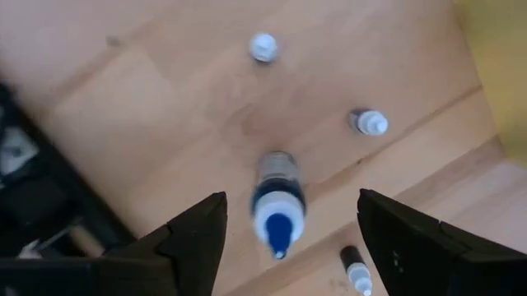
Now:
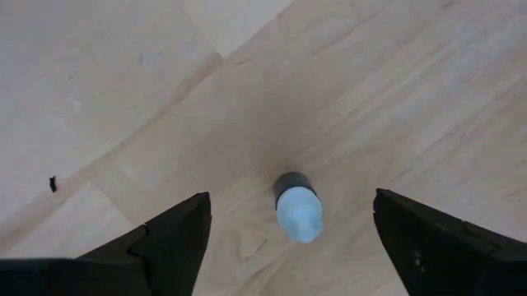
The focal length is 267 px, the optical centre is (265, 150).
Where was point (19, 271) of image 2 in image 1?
on the gripper
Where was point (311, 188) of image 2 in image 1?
[277, 58]
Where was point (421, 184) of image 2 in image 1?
[345, 63]
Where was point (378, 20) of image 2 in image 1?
out of view
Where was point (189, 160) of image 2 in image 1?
[204, 34]
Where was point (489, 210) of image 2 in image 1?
[386, 84]
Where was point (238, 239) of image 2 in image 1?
[230, 89]
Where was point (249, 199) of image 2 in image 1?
[239, 63]
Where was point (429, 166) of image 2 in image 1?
[351, 51]
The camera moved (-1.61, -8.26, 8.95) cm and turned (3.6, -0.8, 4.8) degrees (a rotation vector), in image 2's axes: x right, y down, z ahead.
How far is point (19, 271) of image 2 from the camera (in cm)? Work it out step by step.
Same point in image 1: it moves with the camera, so can't triangulate
Depth by eye ≈ 3.5 cm
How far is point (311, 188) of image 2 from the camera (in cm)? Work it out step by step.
Same point in image 1: (277, 58)
Lens distortion: small
Without the rotation = (277, 58) rotated by (-3.6, 0.8, -4.8) degrees = (274, 76)
Shift in y = 76 − 188 = -112 px
Pixels from centre = 76 − 150 = -74 px
Depth = (focal length × move down − pixels from centre × move ahead) ÷ shift = (267 × (-8.26) − (-74) × 8.95) ÷ (-112) = (-2205.42 − (-662.3)) ÷ (-112) = -1543.12 ÷ (-112) = 13.8 cm
